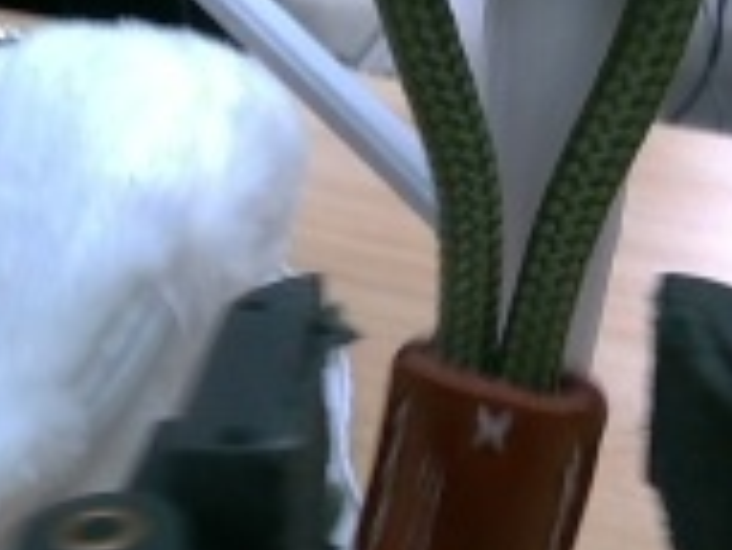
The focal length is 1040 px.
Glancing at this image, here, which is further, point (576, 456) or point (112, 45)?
point (112, 45)

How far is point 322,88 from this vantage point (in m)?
0.13

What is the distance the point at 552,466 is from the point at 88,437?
0.08 meters

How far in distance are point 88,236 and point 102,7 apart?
136.0 cm

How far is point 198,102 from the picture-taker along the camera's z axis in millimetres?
181

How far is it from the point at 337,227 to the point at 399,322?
2.15 inches

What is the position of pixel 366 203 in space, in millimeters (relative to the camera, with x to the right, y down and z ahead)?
(0, -26, 383)

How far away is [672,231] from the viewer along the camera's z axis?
1.224 feet

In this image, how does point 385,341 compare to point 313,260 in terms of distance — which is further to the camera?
point 313,260

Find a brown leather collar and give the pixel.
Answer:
[480, 495]

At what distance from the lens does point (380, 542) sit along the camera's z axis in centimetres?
9.8

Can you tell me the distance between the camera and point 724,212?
0.38 m

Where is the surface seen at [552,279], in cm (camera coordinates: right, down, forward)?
(1.7, 0.0, 9.2)

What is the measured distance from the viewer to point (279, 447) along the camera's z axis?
0.07 meters

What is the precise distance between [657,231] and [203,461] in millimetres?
322

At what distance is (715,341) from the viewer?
8.8 cm

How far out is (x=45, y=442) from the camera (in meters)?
0.15

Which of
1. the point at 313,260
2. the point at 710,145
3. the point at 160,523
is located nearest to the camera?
the point at 160,523
